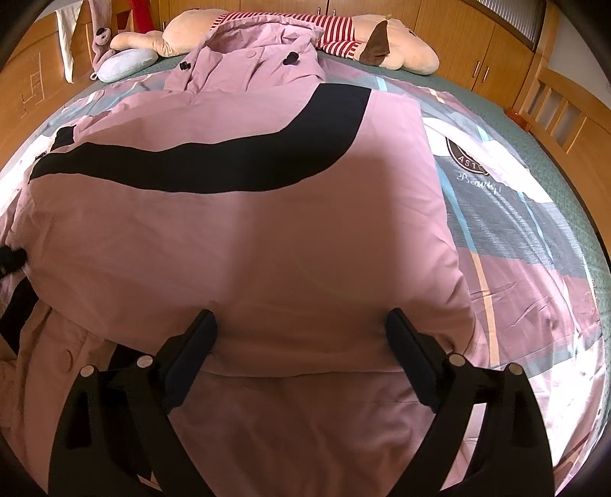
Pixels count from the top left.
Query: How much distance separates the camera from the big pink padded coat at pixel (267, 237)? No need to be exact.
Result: roughly 13 cm
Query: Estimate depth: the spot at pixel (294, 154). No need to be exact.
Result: roughly 15 cm
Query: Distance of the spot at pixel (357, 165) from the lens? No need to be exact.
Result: roughly 15 cm
